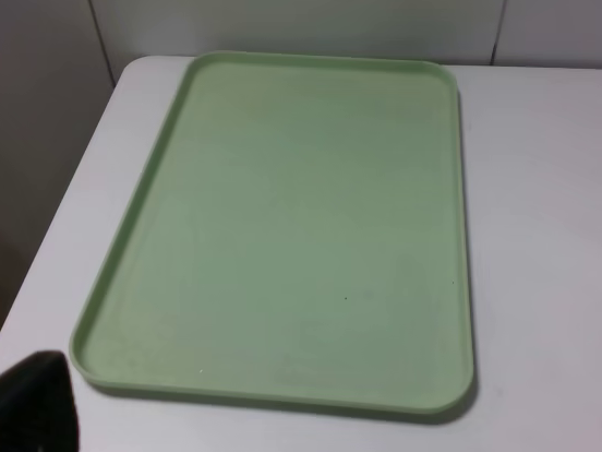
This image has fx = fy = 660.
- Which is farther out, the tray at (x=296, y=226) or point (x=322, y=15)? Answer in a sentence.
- Point (x=322, y=15) is further away.
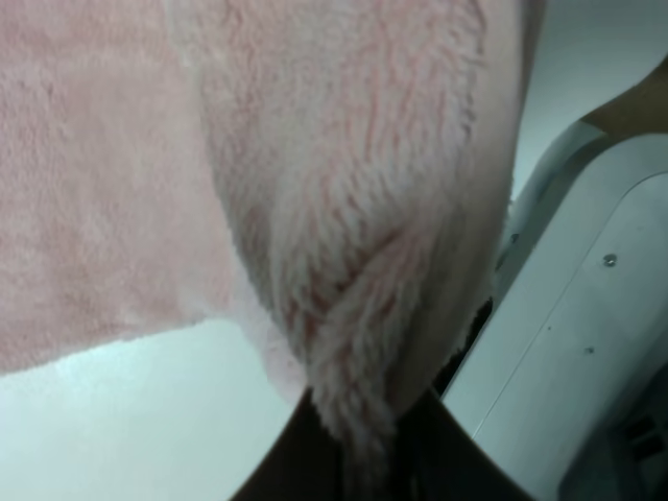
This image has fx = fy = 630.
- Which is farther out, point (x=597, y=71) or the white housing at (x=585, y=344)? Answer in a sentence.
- The white housing at (x=585, y=344) is further away.
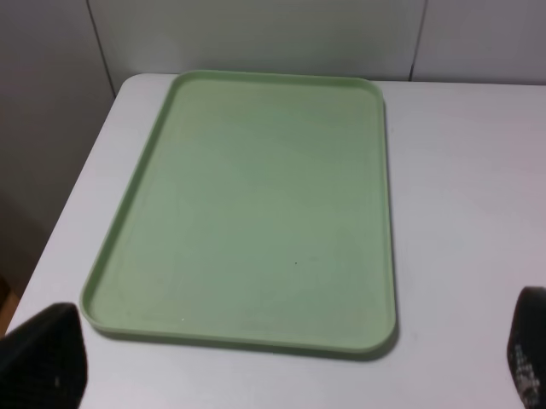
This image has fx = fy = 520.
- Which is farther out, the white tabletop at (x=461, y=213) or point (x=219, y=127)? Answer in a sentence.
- Point (x=219, y=127) is further away.
